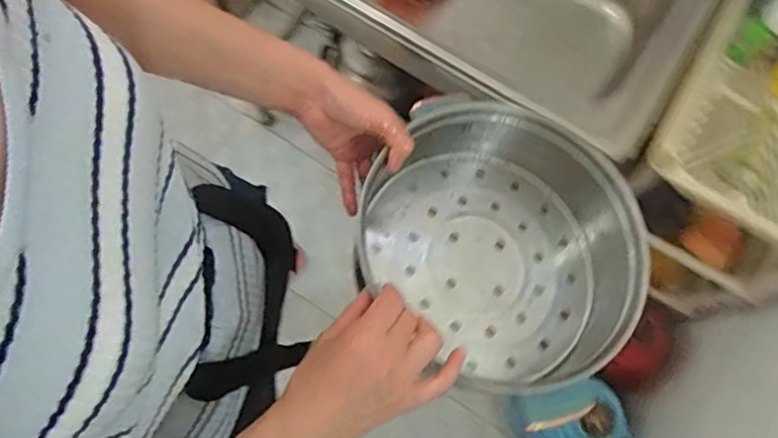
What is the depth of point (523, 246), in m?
0.53
